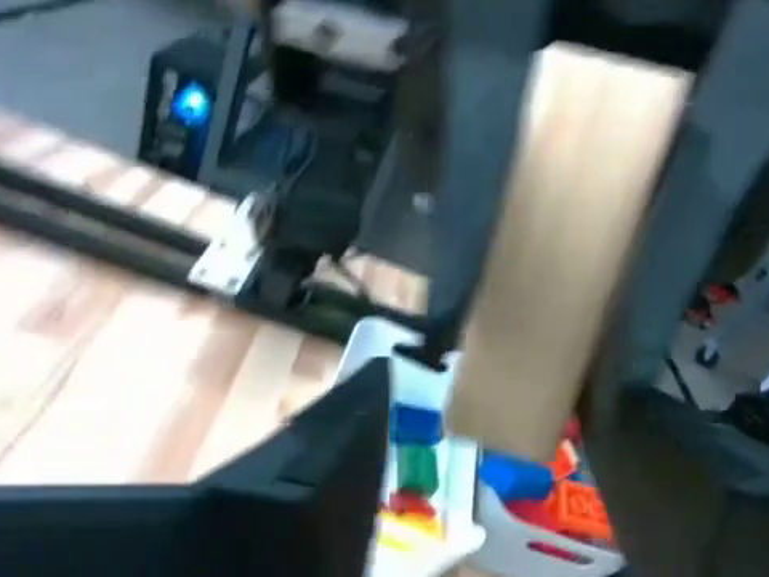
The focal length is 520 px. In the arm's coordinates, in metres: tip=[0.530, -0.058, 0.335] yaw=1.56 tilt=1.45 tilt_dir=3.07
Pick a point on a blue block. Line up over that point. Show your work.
Blue block: pixel (518, 480)
Going straight down, the gripper lands at: (480, 384)
Gap right in the picture: about 0.150 m
Gap up in the picture: about 0.199 m (as if seen from straight overhead; perspective puts the point's pixel below the landing spot)
Picture right, in the arm's axes = (cos(yaw), sin(yaw)) = (cos(1.56), sin(1.56)) = (0.011, 1.000)
Picture up, in the arm's axes = (-sin(yaw), cos(yaw)) = (-1.000, 0.011)
Move = gap right * picture right + gap up * picture up = 0.150 * (0.011, 1.000) + 0.199 * (-1.000, 0.011) = (-0.197, 0.152) m
Target = tip + move = (0.530, -0.058) + (-0.197, 0.152) = (0.333, 0.094) m
Distance to move = sqrt((-0.197)^2 + 0.152^2) = 0.249 m
Lined up to begin with (within 0.02 m)? 0.249 >= 0.02, so no
